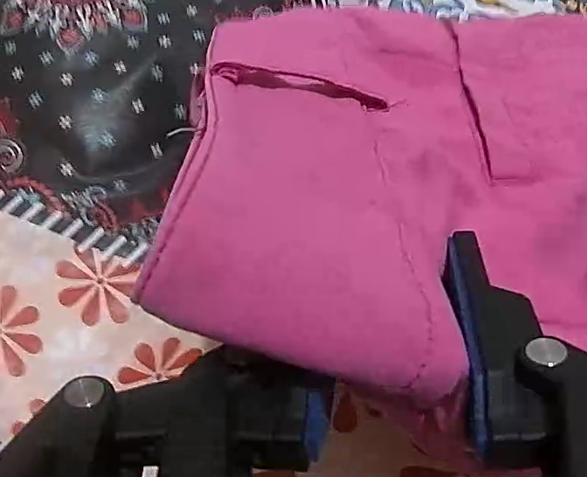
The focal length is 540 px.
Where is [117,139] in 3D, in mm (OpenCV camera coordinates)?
(-84, -43, 241)

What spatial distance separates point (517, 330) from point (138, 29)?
24.2cm

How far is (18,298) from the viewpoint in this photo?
0.682 ft

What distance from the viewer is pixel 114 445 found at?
7.5 centimetres

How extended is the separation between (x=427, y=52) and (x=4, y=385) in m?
0.21

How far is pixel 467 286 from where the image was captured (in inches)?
3.90

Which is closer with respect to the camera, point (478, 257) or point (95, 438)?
point (95, 438)

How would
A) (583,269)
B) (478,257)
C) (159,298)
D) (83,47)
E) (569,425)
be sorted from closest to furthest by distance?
(569,425)
(159,298)
(478,257)
(583,269)
(83,47)

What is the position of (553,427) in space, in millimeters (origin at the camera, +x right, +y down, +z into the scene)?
(35, 29, 68)

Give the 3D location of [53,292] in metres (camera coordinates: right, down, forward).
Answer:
(-0.103, 0.027, 0.215)

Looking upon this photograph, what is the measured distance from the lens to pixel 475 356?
0.276 ft

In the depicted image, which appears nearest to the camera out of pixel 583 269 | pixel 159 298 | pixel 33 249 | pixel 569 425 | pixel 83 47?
pixel 569 425

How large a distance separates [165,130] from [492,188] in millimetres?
157

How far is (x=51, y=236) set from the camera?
221 mm

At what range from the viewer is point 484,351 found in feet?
0.28

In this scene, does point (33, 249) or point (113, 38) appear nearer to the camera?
point (33, 249)

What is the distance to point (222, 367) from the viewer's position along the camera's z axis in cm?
8.8

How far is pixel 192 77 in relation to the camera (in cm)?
26.0

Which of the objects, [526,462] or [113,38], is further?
[113,38]

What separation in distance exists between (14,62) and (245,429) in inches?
9.32

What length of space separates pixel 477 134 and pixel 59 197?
17.7cm

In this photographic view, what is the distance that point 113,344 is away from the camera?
213 millimetres

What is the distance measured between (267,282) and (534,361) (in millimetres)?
44
